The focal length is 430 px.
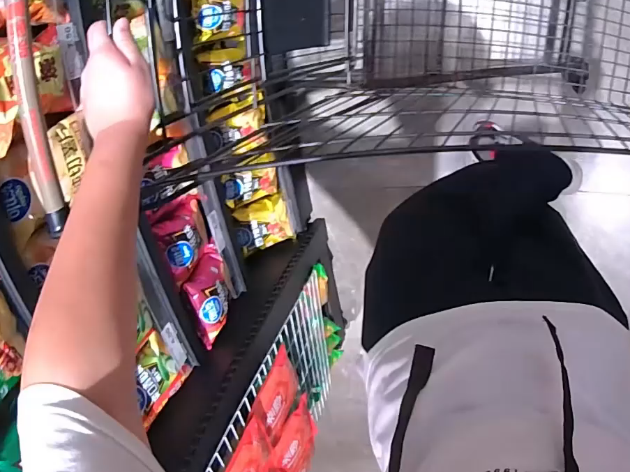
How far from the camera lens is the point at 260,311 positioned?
0.98m

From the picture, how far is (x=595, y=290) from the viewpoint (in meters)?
0.52

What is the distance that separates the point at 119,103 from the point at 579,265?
0.65 m

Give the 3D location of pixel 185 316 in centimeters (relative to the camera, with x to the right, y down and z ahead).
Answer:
(-25.8, 14.9, 81.3)

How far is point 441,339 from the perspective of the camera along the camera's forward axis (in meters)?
0.48

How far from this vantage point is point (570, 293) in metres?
0.51

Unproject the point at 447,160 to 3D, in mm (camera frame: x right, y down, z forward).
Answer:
(357, -216, 1137)

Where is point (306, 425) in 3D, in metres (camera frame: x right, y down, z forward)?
(-0.032, 0.470, 1.003)

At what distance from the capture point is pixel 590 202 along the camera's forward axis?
1.02 m

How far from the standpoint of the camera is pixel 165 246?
0.77 meters

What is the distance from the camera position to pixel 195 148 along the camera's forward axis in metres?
0.83

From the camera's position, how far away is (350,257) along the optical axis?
1.40m

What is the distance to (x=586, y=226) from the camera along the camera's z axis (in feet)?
3.41
